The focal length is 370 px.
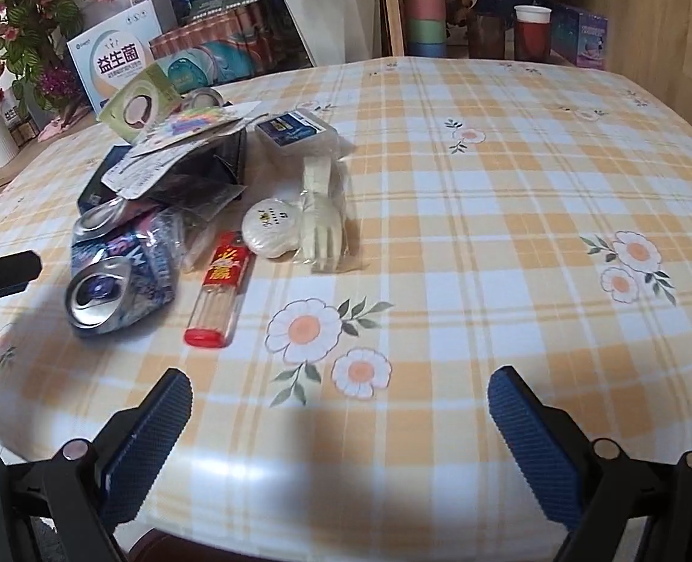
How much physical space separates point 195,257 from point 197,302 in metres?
0.042

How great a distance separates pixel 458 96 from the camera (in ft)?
1.210

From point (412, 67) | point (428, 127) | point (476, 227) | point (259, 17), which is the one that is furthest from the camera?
point (259, 17)

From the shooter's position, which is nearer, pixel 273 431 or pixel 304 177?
pixel 273 431

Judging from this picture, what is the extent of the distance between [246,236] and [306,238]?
0.126 ft

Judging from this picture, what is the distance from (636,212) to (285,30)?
0.728m

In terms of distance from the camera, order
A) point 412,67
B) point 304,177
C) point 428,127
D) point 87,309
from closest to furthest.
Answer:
1. point 87,309
2. point 304,177
3. point 428,127
4. point 412,67

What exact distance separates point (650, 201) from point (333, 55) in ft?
1.692

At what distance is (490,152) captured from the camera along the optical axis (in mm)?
278

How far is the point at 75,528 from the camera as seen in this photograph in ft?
0.132

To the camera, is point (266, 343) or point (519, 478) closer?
point (519, 478)

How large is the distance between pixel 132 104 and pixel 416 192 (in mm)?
265

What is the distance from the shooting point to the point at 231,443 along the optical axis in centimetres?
14.9

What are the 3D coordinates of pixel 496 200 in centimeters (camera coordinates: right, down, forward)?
(10.3, -5.4, 23.5)

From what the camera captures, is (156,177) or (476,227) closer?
(156,177)

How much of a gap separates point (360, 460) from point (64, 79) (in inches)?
48.54

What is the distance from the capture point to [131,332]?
0.657 ft

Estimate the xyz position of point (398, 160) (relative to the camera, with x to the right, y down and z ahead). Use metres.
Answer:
(0.042, -0.096, 0.284)

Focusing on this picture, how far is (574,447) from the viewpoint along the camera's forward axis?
0.216ft

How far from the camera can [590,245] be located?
0.642 feet

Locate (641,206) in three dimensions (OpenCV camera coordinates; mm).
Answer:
(225, -54, 213)

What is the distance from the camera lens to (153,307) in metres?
0.202

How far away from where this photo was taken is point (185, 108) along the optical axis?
1.102 feet
